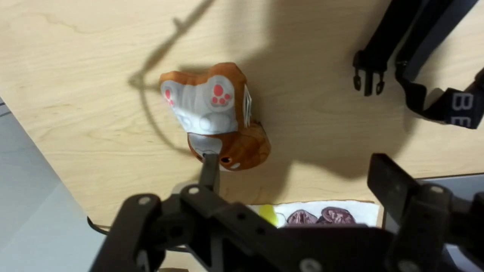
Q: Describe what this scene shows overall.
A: A black gripper reaches in from the bottom edge over a light wooden surface. Near its left finger is a small brown and white item shaped like an animal, and black straps with a plastic buckle lie at the upper right. Part of a flat printed item shows beneath the gripper at the bottom.
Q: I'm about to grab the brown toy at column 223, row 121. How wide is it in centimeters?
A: 7.4
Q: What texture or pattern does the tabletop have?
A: Pale wood grain
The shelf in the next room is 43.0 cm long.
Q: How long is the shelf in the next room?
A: The shelf in the next room is 43.0 cm long.
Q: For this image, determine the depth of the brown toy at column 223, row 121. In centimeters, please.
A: 26.1
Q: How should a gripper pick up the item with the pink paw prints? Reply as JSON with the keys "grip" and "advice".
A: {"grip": "gentle pinch from both sides", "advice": "Close the fingers slowly around the middle and avoid squeezing hard, as it looks soft."}
